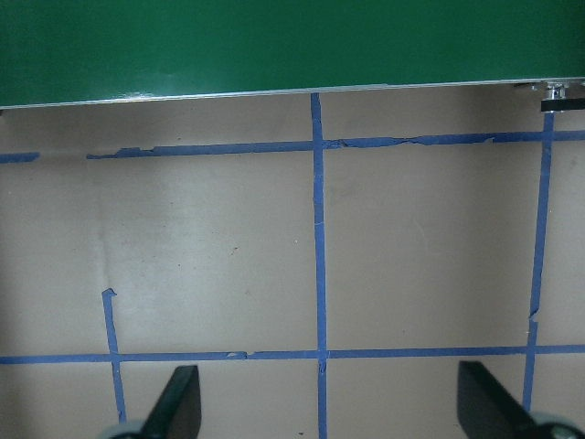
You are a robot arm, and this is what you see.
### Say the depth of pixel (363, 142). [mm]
approximately 449 millimetres

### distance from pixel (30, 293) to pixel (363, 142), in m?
approximately 0.420 metres

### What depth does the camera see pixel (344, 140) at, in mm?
approximately 449 millimetres

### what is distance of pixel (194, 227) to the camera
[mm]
approximately 472 millimetres

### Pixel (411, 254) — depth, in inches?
approximately 18.5 inches

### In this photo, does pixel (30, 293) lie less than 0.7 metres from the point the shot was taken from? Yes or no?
yes

